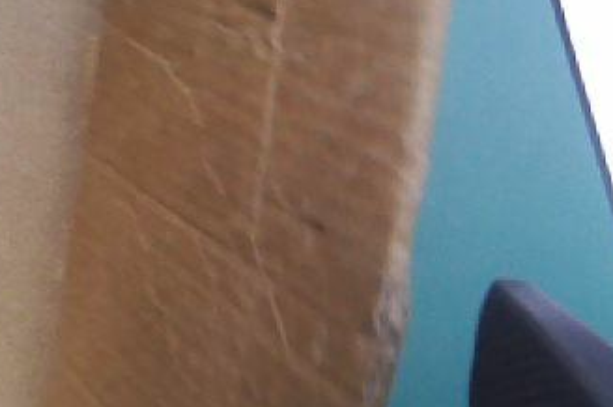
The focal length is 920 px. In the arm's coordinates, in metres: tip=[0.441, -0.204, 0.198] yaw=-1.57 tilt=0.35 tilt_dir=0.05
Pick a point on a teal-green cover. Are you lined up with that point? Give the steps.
Teal-green cover: at (516, 206)
Going straight down, the gripper lands at: (220, 216)
Gap right in the picture ≈ 0.078 m
Gap up in the picture ≈ 0.005 m
Picture right, in the arm's axes = (cos(yaw), sin(yaw)) = (cos(-1.57), sin(-1.57)) = (0.001, -1.000)
Picture up, in the arm's axes = (-sin(yaw), cos(yaw)) = (1.000, 0.001)
Move = gap right × picture right + gap up × picture up = 0.078 × (0.001, -1.000) + 0.005 × (1.000, 0.001) = (0.005, -0.078) m
Goal = tip + move = (0.441, -0.204) + (0.005, -0.078) = (0.446, -0.282) m
Length of the move = √(0.005² + (-0.078)²) = 0.078 m
Lined up (within 0.02 m)? 0.078 ≥ 0.02, so no
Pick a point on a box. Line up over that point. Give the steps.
Box: at (71, 38)
Going straight down, the gripper lands at: (220, 216)
Gap right in the picture ≈ -0.039 m
Gap up in the picture ≈ 0.046 m
Picture right, in the arm's axes = (cos(yaw), sin(yaw)) = (cos(-1.57), sin(-1.57)) = (0.001, -1.000)
Picture up, in the arm's axes = (-sin(yaw), cos(yaw)) = (1.000, 0.001)
Move = gap right × picture right + gap up × picture up = -0.039 × (0.001, -1.000) + 0.046 × (1.000, 0.001) = (0.046, 0.039) m
Goal = tip + move = (0.441, -0.204) + (0.046, 0.039) = (0.487, -0.165) m
Length of the move = √(0.046² + 0.039²) = 0.060 m
Lined up before moving (within 0.02 m)? 0.060 ≥ 0.02, so no
